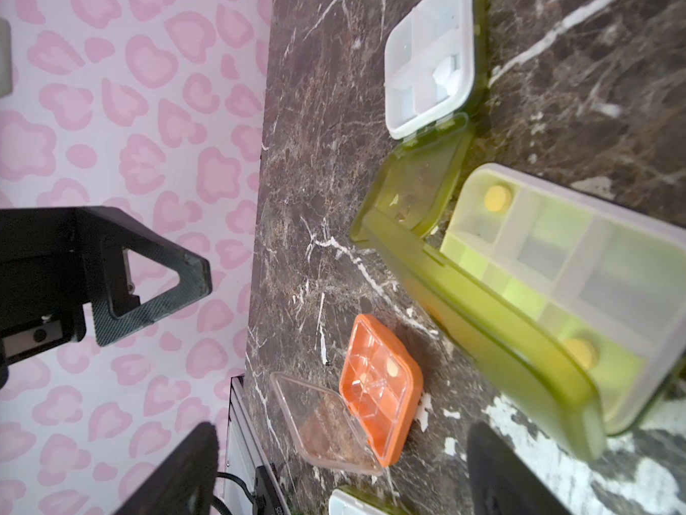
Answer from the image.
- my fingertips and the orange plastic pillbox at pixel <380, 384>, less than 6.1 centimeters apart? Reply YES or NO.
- NO.
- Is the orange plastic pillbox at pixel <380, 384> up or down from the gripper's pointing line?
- Down.
